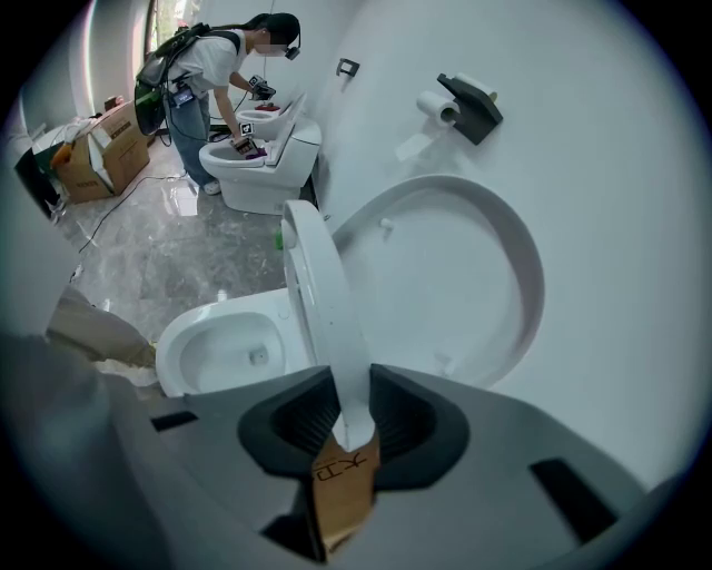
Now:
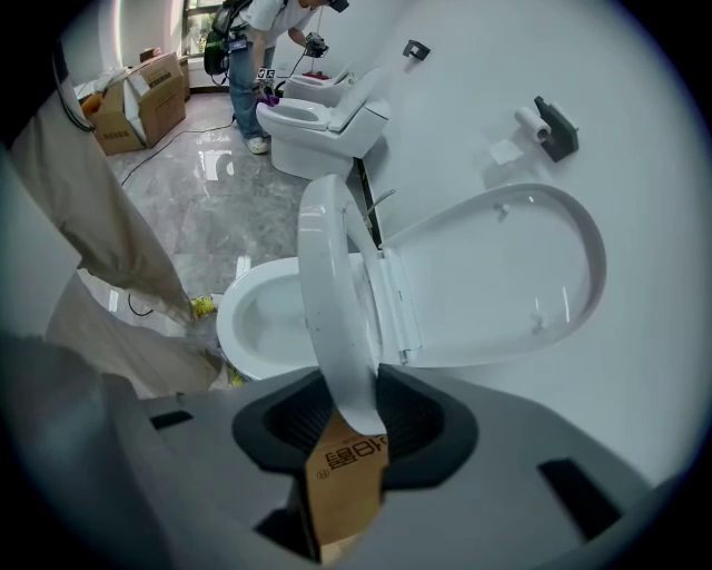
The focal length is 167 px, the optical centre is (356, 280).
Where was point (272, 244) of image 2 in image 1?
[222, 283]
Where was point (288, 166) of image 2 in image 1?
[239, 203]
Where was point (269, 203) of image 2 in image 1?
[220, 242]
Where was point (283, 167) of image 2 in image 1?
[234, 205]
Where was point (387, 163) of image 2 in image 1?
[330, 186]
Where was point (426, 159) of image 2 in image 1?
[356, 178]
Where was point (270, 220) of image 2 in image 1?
[221, 260]
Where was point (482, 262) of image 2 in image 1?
[372, 291]
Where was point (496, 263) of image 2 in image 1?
[386, 291]
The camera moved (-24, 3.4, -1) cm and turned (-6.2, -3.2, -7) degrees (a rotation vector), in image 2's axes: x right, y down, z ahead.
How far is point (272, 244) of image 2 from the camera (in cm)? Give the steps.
Match in image 1: (222, 283)
Lens distortion: too large to triangulate
Depth ~ 83.2 cm
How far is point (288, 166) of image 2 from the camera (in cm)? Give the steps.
Match in image 1: (239, 203)
Lens distortion: too large to triangulate
Depth ~ 95.3 cm
